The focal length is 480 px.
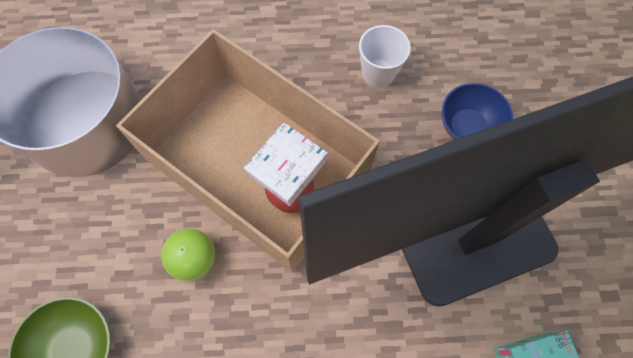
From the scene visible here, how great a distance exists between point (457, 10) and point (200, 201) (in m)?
0.568

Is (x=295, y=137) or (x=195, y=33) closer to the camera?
(x=295, y=137)

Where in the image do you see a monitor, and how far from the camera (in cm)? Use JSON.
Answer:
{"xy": [469, 190], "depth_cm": 40.0}

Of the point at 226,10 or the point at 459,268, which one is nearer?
the point at 459,268

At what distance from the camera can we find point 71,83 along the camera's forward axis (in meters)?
0.807

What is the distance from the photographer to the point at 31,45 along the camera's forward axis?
725 millimetres

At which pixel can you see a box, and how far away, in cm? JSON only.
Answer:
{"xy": [287, 163], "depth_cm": 65.3}

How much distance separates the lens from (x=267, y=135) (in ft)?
2.551

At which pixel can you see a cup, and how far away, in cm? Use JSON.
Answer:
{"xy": [383, 53], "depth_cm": 81.2}

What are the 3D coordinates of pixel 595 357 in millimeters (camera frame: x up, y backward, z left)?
(-250, -667, -389)

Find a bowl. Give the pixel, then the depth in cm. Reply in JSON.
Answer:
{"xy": [474, 110], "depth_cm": 79.3}

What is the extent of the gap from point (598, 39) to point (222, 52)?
2.157 ft

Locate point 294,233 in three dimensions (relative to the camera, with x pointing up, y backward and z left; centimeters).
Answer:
(-8.2, -72.2, 3.3)

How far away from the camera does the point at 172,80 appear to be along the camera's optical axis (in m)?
0.692

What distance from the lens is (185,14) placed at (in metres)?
0.862

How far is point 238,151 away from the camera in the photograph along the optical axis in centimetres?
76.7

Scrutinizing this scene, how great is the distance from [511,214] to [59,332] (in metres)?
0.620

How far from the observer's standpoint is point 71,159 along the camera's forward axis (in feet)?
2.269

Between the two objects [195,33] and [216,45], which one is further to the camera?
[195,33]

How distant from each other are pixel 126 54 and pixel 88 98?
101mm

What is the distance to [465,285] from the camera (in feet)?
2.264
